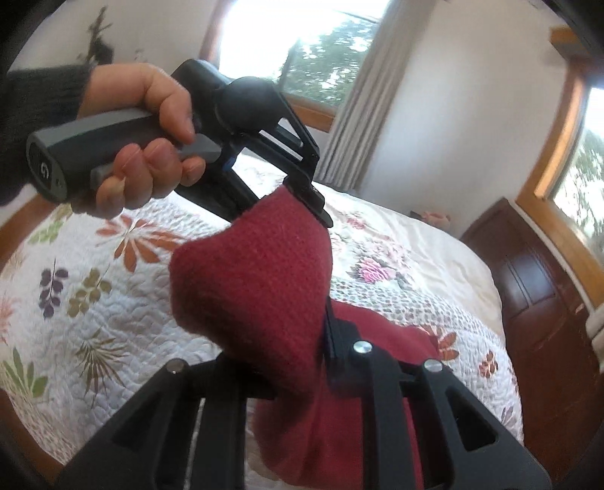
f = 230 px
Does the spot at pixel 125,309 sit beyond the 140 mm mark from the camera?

yep

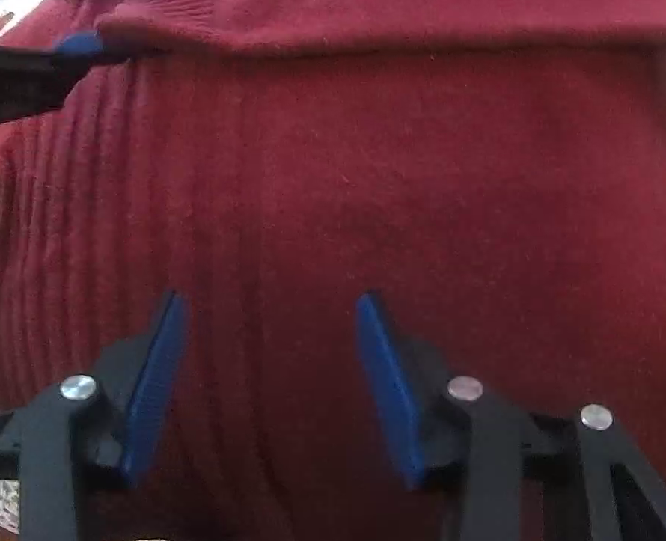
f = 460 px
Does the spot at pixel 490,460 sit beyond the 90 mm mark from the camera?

nope

